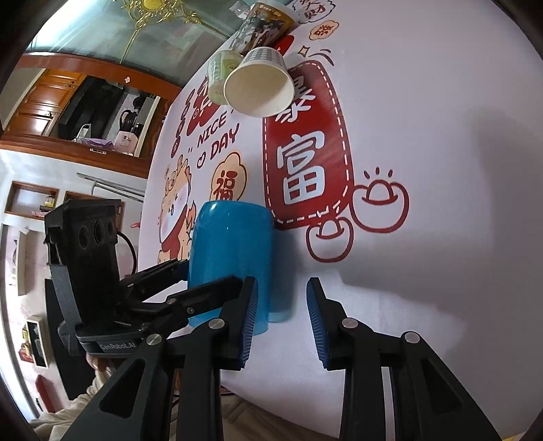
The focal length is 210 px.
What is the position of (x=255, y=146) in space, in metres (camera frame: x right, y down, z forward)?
(-0.019, -0.086, 0.234)

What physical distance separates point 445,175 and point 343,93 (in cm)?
11.9

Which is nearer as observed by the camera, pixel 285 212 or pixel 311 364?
pixel 311 364

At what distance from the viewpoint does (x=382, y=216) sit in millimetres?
125

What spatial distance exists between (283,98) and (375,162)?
132 mm

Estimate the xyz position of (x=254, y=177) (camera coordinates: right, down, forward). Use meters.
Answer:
(-0.019, -0.047, 0.225)

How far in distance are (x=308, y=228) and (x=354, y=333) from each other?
10.4 centimetres

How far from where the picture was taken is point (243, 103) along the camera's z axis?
0.209 metres

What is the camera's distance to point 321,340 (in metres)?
0.075

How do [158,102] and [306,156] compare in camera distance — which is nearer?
[306,156]

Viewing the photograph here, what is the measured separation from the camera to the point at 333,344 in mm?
69

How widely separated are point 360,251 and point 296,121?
143 millimetres

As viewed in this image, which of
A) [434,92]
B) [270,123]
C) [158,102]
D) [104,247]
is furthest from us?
[158,102]

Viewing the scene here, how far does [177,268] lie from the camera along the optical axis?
0.190 meters

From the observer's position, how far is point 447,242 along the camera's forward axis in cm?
9.1

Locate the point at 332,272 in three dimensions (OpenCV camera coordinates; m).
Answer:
(0.044, 0.037, 0.144)

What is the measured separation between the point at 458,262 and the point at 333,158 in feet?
0.395

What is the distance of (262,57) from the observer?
170 mm

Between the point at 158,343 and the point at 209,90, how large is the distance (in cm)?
32.3

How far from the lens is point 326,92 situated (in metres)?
0.175

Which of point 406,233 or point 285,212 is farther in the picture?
point 285,212

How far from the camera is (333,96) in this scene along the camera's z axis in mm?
169

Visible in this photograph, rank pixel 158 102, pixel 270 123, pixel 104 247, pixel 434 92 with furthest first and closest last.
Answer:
pixel 158 102 > pixel 270 123 > pixel 104 247 > pixel 434 92
